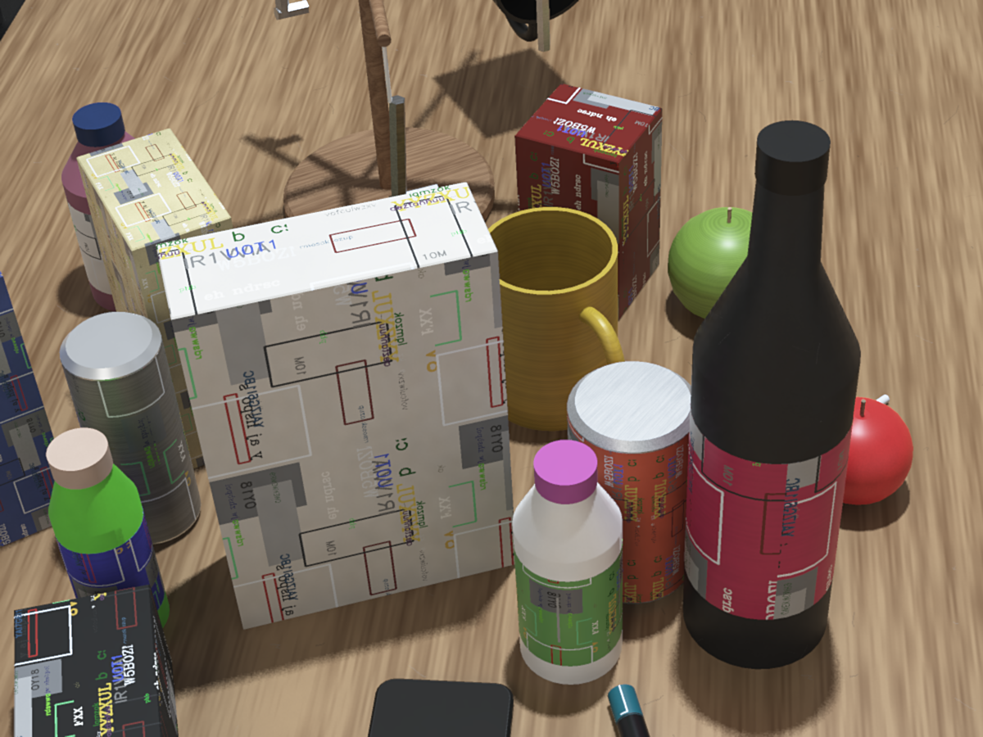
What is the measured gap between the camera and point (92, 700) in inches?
31.45

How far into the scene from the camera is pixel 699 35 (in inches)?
52.31

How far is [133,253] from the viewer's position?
889 millimetres

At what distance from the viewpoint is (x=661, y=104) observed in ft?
4.13

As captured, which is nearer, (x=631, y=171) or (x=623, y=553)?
(x=623, y=553)

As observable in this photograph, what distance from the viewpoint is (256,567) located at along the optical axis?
34.60 inches

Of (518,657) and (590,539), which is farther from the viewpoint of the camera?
(518,657)

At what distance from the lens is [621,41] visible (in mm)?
1328

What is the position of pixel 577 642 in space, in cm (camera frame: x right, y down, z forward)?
(4.3, 13.7, 84.8)

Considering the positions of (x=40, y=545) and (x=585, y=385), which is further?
(x=40, y=545)

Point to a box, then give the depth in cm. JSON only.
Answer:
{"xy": [349, 399], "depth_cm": 82.1}

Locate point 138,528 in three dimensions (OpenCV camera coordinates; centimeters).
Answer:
(-18.0, 8.1, 86.3)

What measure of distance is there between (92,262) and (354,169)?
20.4 cm

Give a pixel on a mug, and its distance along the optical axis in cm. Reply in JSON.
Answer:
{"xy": [558, 319], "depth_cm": 95.1}

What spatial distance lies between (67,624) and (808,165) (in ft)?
1.39

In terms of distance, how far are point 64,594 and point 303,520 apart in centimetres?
16.2

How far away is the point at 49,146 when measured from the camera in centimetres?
126.0

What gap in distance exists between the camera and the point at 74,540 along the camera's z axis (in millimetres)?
847

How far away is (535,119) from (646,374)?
0.24 m
